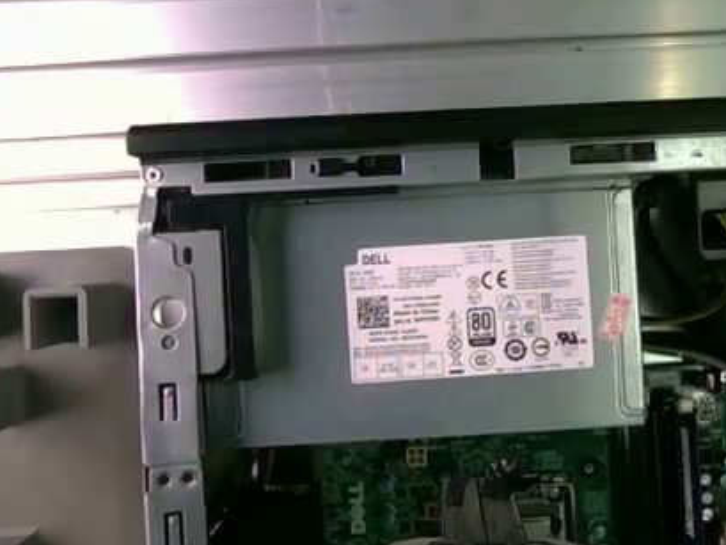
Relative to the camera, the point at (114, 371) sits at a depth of 39cm.
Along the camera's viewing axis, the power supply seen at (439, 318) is 22cm out.
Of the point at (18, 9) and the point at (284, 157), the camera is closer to the point at (284, 157).
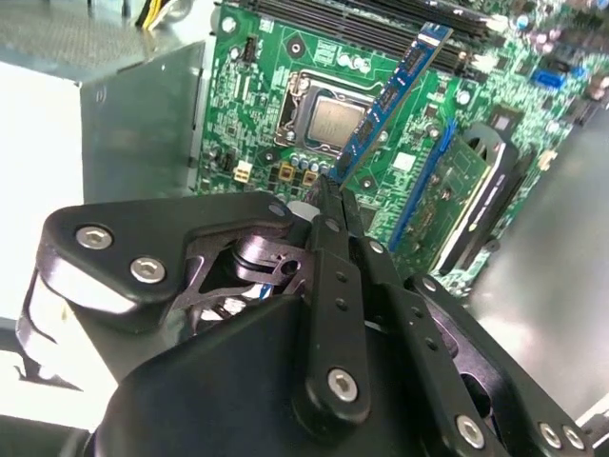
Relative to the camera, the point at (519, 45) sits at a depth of 23cm.
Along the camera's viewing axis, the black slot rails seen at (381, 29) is 23cm out.
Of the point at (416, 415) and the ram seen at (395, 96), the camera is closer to the point at (416, 415).
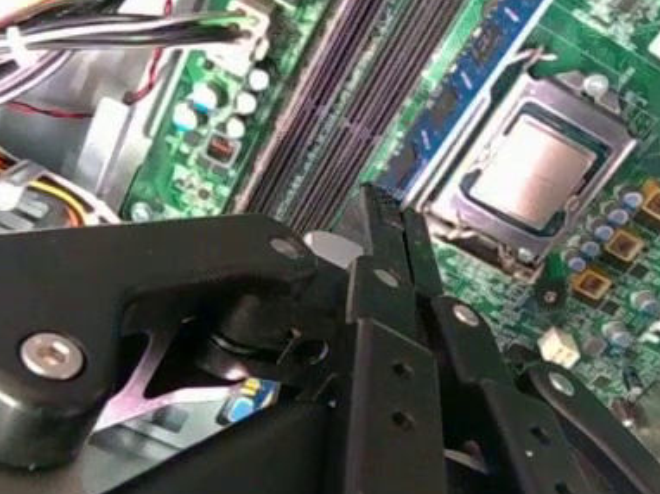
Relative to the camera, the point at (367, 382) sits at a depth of 9cm.
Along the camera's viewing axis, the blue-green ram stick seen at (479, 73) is 18cm out.
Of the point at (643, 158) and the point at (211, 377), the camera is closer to the point at (211, 377).
